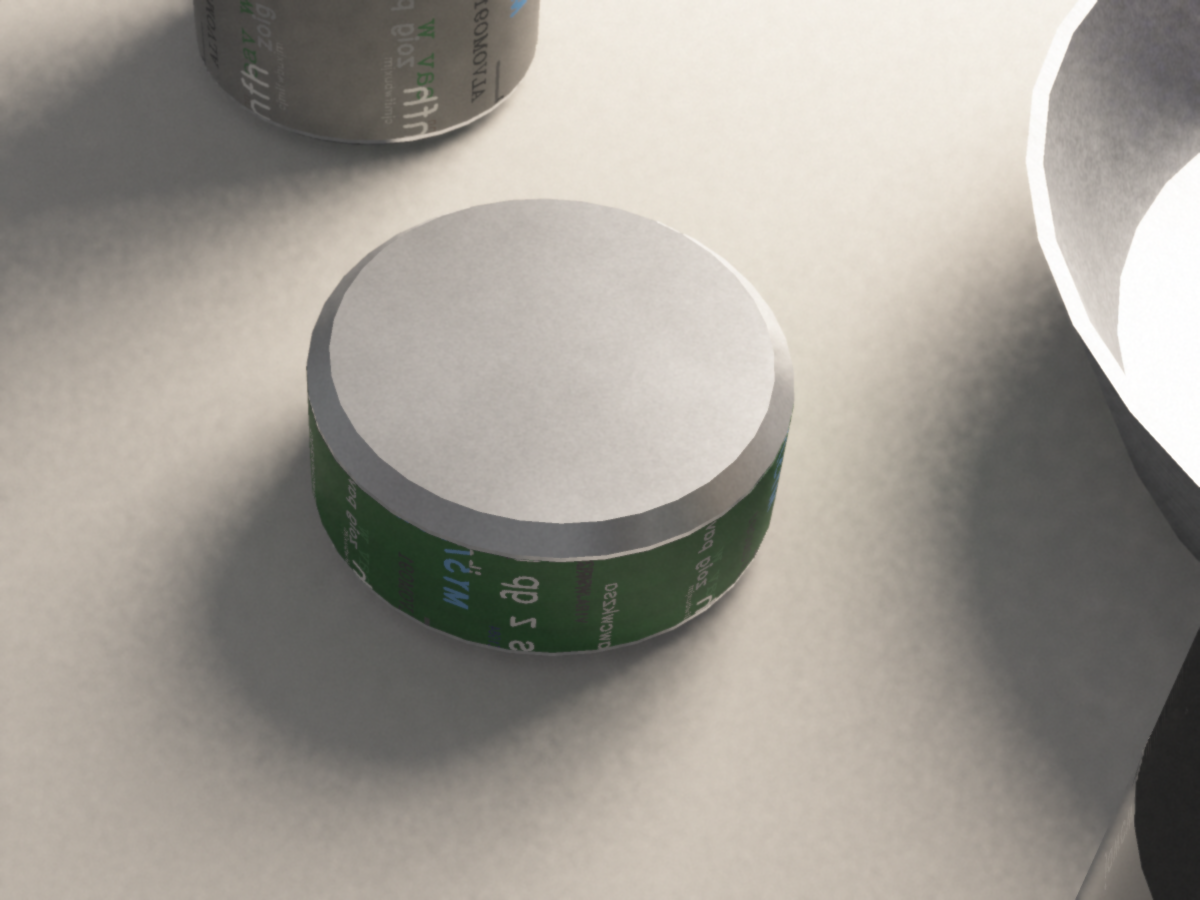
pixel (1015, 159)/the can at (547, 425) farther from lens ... pixel (1015, 159)
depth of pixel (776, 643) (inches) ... 15
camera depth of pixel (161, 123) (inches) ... 19
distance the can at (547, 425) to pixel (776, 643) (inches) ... 2
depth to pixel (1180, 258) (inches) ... 18
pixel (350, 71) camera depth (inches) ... 18
